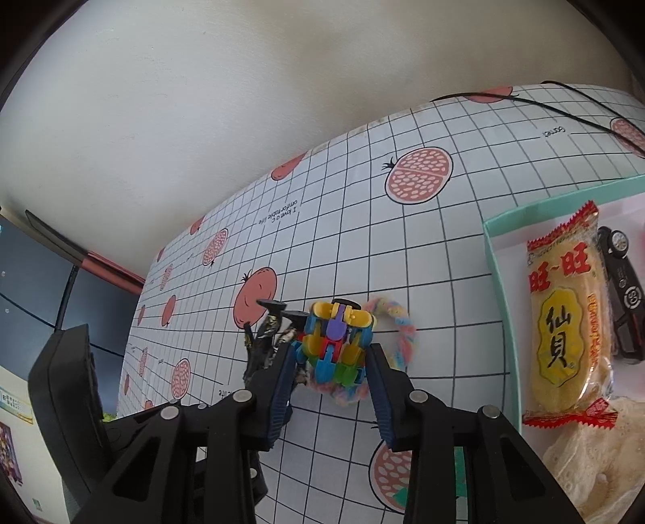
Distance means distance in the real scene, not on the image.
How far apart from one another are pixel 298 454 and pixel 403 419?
0.120m

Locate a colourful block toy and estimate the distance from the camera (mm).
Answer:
(335, 343), 115 mm

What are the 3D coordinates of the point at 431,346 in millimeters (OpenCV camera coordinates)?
(60, 36, 131)

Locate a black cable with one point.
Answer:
(561, 111)

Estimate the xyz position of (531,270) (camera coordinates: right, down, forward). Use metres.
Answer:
(0.105, -0.007, 0.095)

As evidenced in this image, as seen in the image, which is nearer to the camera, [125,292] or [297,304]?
[297,304]

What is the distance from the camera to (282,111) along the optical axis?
325 mm

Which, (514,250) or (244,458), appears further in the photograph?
(514,250)

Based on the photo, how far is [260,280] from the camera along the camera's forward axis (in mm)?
254

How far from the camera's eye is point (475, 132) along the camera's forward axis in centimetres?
16.4

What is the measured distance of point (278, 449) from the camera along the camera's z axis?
0.522 ft

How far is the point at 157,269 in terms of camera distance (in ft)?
2.038

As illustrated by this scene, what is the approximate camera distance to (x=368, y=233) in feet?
0.633

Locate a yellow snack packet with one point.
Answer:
(564,331)

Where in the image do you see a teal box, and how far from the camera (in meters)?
(500,282), 0.092 meters

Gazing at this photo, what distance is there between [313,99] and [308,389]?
38.3 cm

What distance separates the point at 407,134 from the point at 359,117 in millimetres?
155

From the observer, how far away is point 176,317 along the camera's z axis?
373 millimetres

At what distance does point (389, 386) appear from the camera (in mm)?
85

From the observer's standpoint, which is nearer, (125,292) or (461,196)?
(461,196)

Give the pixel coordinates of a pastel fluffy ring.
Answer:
[403,331]

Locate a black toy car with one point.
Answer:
(623, 298)

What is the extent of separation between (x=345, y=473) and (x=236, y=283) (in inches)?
9.20
